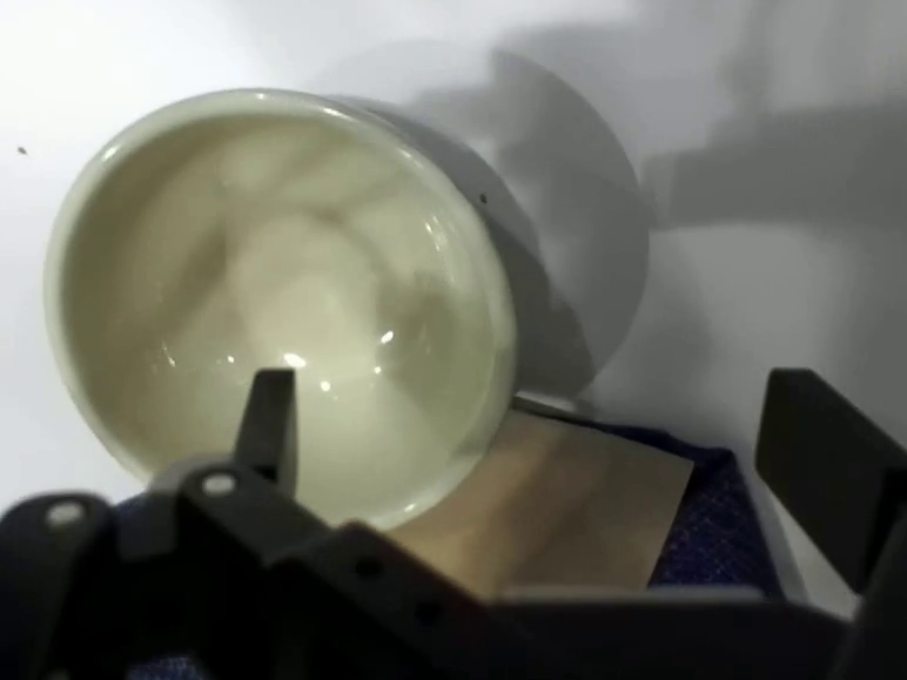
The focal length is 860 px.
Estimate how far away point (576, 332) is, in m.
0.277
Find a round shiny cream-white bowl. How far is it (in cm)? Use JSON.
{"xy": [299, 278], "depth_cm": 26.9}
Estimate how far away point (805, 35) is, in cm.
23.3
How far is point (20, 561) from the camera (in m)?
0.099
